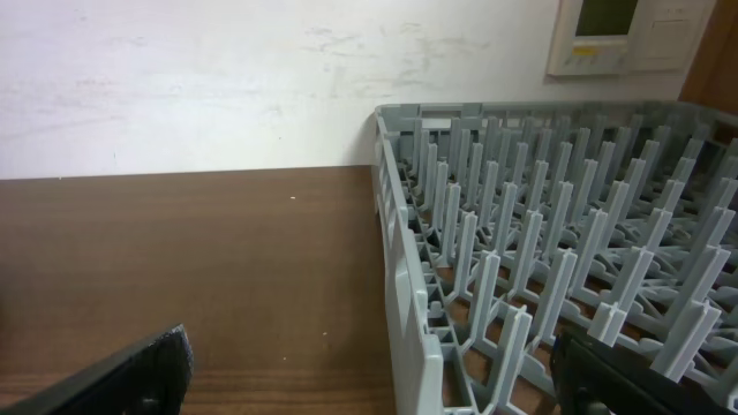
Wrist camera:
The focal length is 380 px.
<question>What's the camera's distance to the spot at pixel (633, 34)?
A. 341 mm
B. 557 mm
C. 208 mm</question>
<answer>B</answer>
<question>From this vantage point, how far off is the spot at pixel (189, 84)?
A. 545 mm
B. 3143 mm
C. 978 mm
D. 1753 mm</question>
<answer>A</answer>
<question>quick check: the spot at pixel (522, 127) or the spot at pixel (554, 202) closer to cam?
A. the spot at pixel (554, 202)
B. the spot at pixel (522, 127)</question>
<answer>A</answer>
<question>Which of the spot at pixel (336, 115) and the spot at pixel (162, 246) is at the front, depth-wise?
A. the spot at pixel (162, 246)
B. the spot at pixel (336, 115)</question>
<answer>A</answer>
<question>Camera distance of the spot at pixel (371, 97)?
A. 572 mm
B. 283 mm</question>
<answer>A</answer>
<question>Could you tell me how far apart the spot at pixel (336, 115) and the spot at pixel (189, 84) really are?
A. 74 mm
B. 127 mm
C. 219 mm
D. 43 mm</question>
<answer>C</answer>
